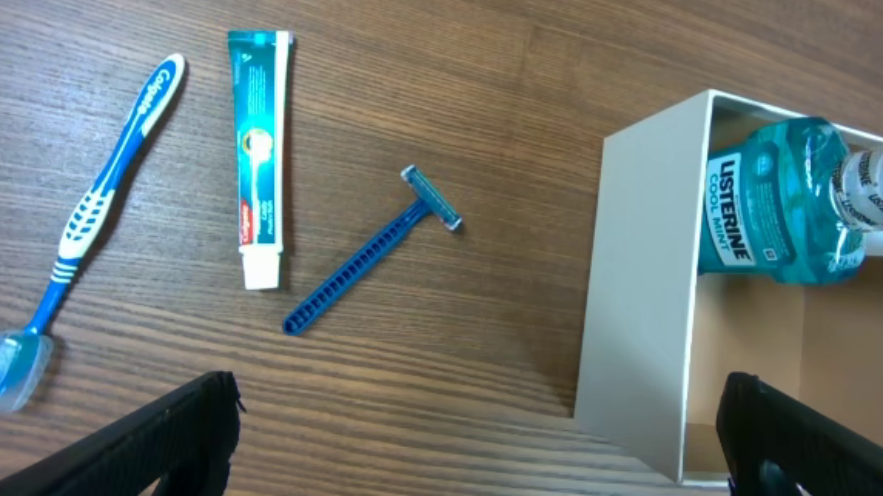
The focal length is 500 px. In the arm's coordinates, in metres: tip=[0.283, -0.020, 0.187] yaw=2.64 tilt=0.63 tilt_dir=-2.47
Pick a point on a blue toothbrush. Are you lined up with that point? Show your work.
Blue toothbrush: at (20, 348)
Going straight down, the gripper lands at: (385, 317)
Gap right in the image ≈ -0.167 m
Gap up in the image ≈ -0.012 m
Image right, in the arm's axes = (cos(yaw), sin(yaw)) = (cos(2.64), sin(2.64)) = (-0.877, 0.481)
Image up, in the arm's axes = (-sin(yaw), cos(yaw)) = (-0.481, -0.877)
Move = gap right × image right + gap up × image up = -0.167 × (-0.877, 0.481) + (-0.012) × (-0.481, -0.877) = (0.152, -0.070) m
New position = tip + move = (0.283, -0.020) + (0.152, -0.070) = (0.435, -0.090) m
Distance to move = √(0.152² + (-0.070)²) = 0.167 m
Lined up (within 0.02 m)? 0.167 ≥ 0.02, so no
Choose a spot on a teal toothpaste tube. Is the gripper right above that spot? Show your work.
Teal toothpaste tube: at (256, 46)
Going straight down, the gripper lands at: (385, 317)
Gap right in the image ≈ -0.075 m
Gap up in the image ≈ 0.148 m
Image right, in the arm's axes = (cos(yaw), sin(yaw)) = (cos(2.64), sin(2.64)) = (-0.877, 0.481)
Image up, in the arm's axes = (-sin(yaw), cos(yaw)) = (-0.481, -0.877)
Move = gap right × image right + gap up × image up = -0.075 × (-0.877, 0.481) + 0.148 × (-0.481, -0.877) = (-0.005, -0.166) m
New position = tip + move = (0.283, -0.020) + (-0.005, -0.166) = (0.278, -0.186) m
Distance to move = √((-0.005)² + (-0.166)²) = 0.166 m
Lined up (within 0.02 m)? 0.166 ≥ 0.02, so no
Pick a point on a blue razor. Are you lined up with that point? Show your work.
Blue razor: at (430, 204)
Going straight down, the gripper lands at: (385, 317)
Gap right in the image ≈ 0.023 m
Gap up in the image ≈ 0.065 m
Image right, in the arm's axes = (cos(yaw), sin(yaw)) = (cos(2.64), sin(2.64)) = (-0.877, 0.481)
Image up, in the arm's axes = (-sin(yaw), cos(yaw)) = (-0.481, -0.877)
Move = gap right × image right + gap up × image up = 0.023 × (-0.877, 0.481) + 0.065 × (-0.481, -0.877) = (-0.051, -0.046) m
New position = tip + move = (0.283, -0.020) + (-0.051, -0.046) = (0.232, -0.066) m
Distance to move = √((-0.051)² + (-0.046)²) = 0.069 m
Lined up (within 0.02 m)? 0.069 ≥ 0.02, so no
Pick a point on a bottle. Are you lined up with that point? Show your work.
Bottle: at (800, 194)
Going straight down, the gripper lands at: (385, 317)
Gap right in the image ≈ 0.165 m
Gap up in the image ≈ 0.060 m
Image right, in the arm's axes = (cos(yaw), sin(yaw)) = (cos(2.64), sin(2.64)) = (-0.877, 0.481)
Image up, in the arm's axes = (-sin(yaw), cos(yaw)) = (-0.481, -0.877)
Move = gap right × image right + gap up × image up = 0.165 × (-0.877, 0.481) + 0.060 × (-0.481, -0.877) = (-0.174, 0.027) m
New position = tip + move = (0.283, -0.020) + (-0.174, 0.027) = (0.109, 0.007) m
Distance to move = √((-0.174)² + 0.027²) = 0.176 m
Lined up (within 0.02 m)? 0.176 ≥ 0.02, so no
